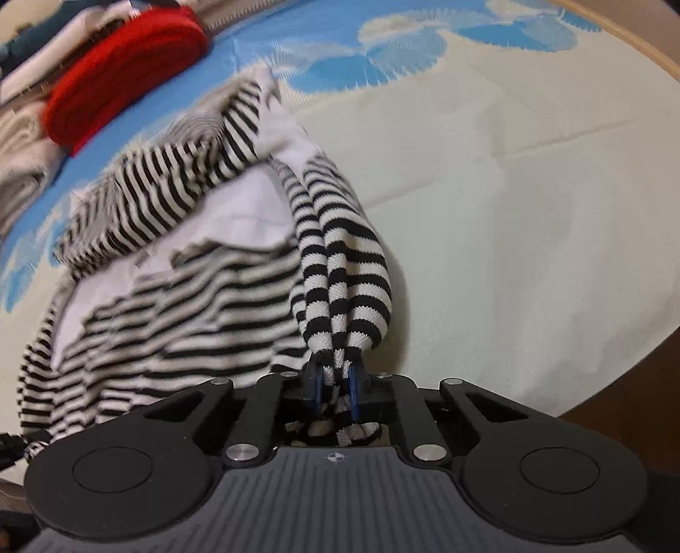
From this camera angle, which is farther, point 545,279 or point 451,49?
point 451,49

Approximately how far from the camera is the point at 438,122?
293mm

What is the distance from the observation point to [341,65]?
40.6cm

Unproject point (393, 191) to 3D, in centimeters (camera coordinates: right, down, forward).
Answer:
(4.8, -8.4, 26.9)

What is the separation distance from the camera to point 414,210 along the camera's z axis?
254 mm

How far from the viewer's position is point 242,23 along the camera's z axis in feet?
2.48

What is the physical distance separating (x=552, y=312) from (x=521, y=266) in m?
0.04

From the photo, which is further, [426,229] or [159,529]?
[426,229]

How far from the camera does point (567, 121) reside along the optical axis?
249mm

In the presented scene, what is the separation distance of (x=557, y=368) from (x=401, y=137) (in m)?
0.26

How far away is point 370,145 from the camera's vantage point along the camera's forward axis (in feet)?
0.99

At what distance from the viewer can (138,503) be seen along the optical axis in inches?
1.45

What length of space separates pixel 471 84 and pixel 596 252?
0.833 ft

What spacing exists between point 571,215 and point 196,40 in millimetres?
991

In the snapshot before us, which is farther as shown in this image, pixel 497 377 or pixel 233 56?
pixel 233 56

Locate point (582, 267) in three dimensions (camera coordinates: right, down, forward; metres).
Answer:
(0.188, -0.015, 0.192)

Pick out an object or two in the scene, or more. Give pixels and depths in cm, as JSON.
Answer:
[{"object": "folded red garment", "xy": [123, 72], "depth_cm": 59.7}]

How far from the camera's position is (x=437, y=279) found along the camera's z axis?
0.733 feet
